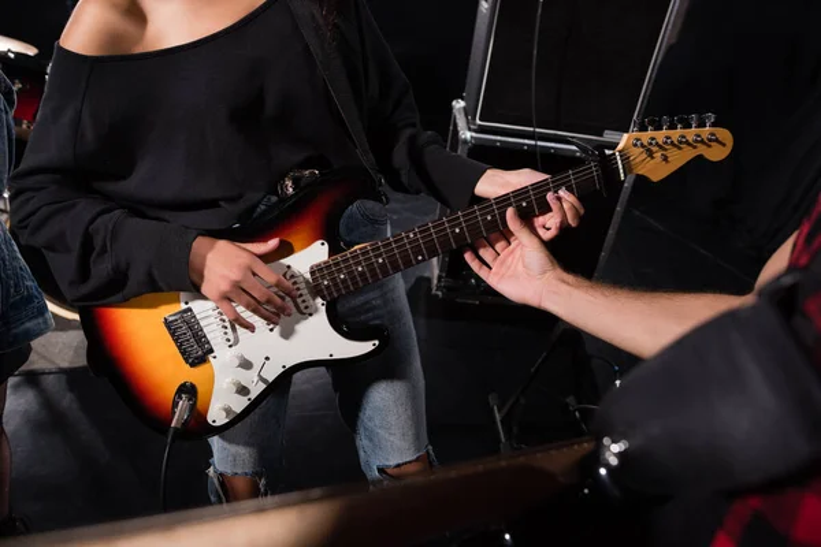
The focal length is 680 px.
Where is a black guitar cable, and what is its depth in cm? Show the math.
Location: (173, 430)
Opposite edges: (160, 509), (185, 394)
Apparent span = sqrt((185 - 160)^2 + (509 - 394)^2) = 118 px
Physical span: about 16.4 cm
Depth = focal length * physical span / apparent span = 680 * 16.4 / 118 = 94.5 cm
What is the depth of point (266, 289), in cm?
91.9
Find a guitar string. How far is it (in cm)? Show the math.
Location: (442, 230)
Opposite edges: (200, 312), (676, 148)
Apparent span = sqrt((676 - 200)^2 + (312 - 148)^2) = 503 px
Physical span: about 71.6 cm
Depth = focal length * physical span / apparent span = 680 * 71.6 / 503 = 96.8 cm
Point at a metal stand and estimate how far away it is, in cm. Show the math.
Location: (519, 398)
Opposite edges: (500, 450), (564, 322)
Apparent span = sqrt((564 - 500)^2 + (450 - 322)^2) = 143 px
Physical span: about 32.2 cm
Depth = focal length * physical span / apparent span = 680 * 32.2 / 143 = 153.1 cm
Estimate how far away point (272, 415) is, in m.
1.00
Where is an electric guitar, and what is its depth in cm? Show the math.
Location: (322, 272)
Opposite edges: (114, 382), (721, 130)
Apparent span = sqrt((721 - 114)^2 + (382 - 130)^2) = 657 px
Physical span: about 93.5 cm
Depth = focal length * physical span / apparent span = 680 * 93.5 / 657 = 96.8 cm
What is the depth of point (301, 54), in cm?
91.6
